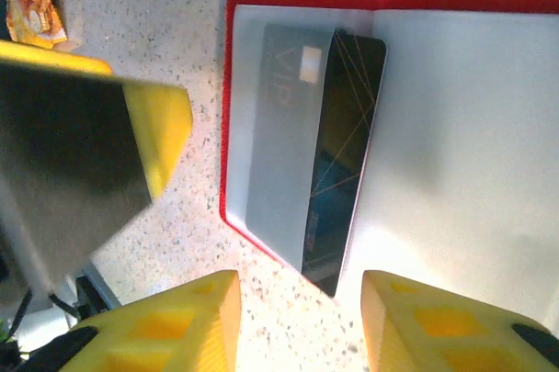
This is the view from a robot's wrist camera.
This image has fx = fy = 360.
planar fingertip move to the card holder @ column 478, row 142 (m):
0.043 right, then 0.036 up
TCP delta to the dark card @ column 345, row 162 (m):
0.015 right, then 0.019 up, then 0.036 forward
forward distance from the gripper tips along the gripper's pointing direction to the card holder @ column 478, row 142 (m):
0.011
